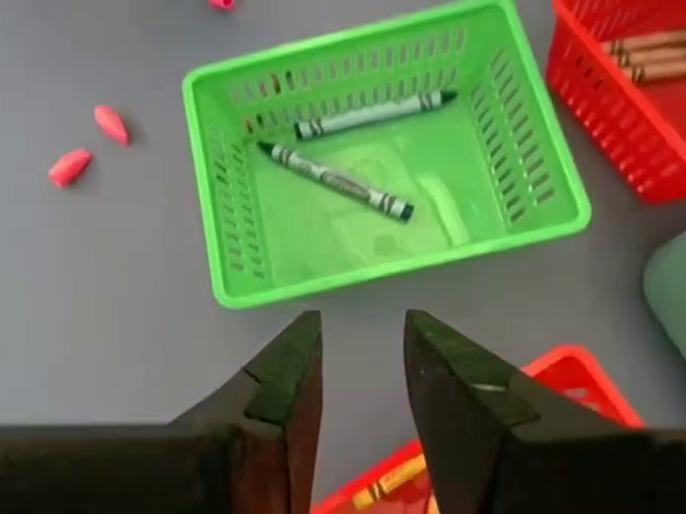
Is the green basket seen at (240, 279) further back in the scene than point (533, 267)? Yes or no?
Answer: no
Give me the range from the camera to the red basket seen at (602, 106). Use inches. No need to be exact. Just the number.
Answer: 9
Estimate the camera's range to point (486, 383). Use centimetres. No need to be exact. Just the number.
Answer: 7
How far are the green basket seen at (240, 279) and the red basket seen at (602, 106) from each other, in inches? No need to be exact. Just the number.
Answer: 7
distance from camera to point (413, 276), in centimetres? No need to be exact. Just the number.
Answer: 24
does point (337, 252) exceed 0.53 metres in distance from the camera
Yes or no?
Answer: no
